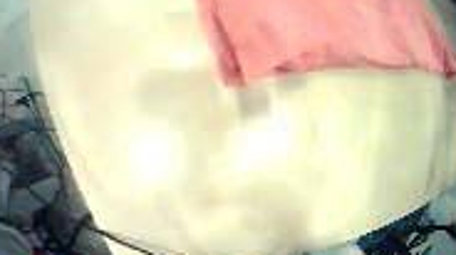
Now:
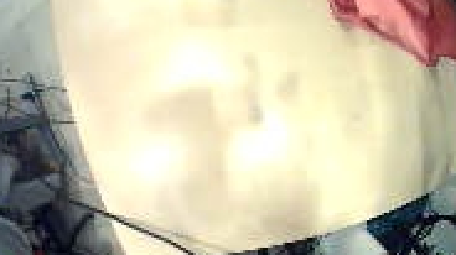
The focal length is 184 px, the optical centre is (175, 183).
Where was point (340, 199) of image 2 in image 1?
[332, 216]
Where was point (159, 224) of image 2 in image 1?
[152, 238]
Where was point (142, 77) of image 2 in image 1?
[127, 102]
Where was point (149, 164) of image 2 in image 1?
[139, 187]
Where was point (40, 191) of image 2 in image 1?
[40, 195]
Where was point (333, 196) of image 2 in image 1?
[324, 214]
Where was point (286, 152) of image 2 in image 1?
[276, 174]
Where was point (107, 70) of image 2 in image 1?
[92, 93]
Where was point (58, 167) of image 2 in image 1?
[55, 169]
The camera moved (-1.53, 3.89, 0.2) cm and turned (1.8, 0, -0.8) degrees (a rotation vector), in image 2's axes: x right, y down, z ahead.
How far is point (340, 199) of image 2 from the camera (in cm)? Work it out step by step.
Same point in image 1: (332, 216)
Lens distortion: too large to triangulate
Estimated depth ~ 23.3 cm
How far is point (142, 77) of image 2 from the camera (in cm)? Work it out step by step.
Same point in image 1: (127, 102)
Lens distortion: too large to triangulate
Estimated depth ~ 20.9 cm
